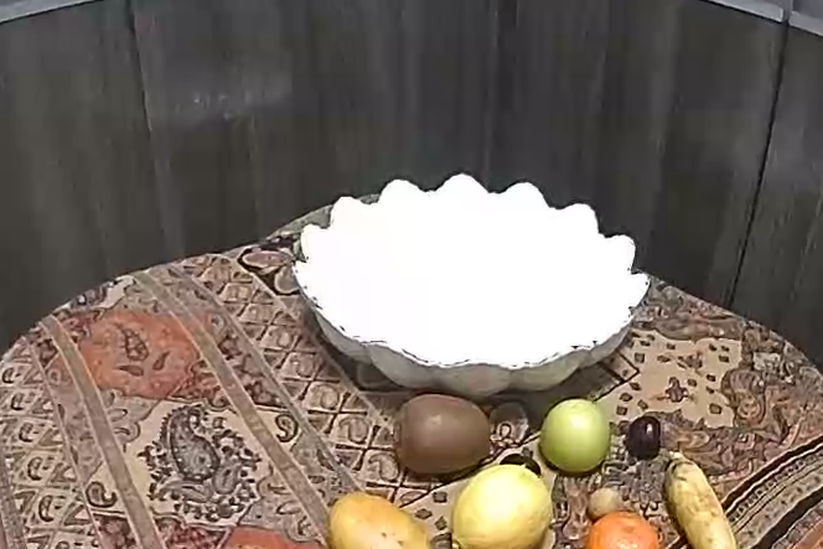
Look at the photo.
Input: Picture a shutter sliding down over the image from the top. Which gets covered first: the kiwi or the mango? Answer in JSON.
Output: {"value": "the kiwi"}
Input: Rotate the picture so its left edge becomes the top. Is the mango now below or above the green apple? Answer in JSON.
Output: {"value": "above"}
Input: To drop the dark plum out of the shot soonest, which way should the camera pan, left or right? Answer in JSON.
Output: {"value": "left"}
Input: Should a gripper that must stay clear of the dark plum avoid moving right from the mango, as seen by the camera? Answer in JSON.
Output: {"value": "yes"}
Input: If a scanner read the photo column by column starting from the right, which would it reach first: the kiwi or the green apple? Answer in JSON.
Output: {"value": "the green apple"}
